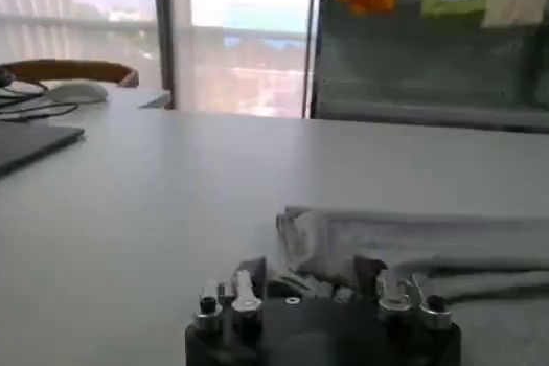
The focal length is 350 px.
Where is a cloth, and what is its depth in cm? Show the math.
Location: (516, 3)
Opposite edges: (485, 6), (545, 6)
Size in the image = 545 − 485 = 60 px
Real size ≈ 18.6 cm
Distance = focal length × real size / size in the image = 350 × 18.6 / 60 = 108.5 cm
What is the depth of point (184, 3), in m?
1.604
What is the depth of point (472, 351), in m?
0.177
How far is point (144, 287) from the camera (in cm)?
21.0
